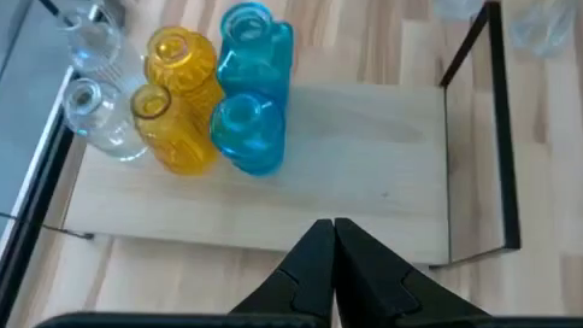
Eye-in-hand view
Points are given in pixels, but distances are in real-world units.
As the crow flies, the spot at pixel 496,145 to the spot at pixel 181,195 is 12 inches.
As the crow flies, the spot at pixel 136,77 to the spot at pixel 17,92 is 60 inches.
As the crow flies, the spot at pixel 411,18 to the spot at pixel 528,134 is 8 inches.
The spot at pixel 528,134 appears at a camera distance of 18 inches.
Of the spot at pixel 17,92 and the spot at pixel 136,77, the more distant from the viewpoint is the spot at pixel 17,92.
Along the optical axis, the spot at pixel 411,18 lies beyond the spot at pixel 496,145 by 10 inches.
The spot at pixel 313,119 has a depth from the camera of 17 inches.
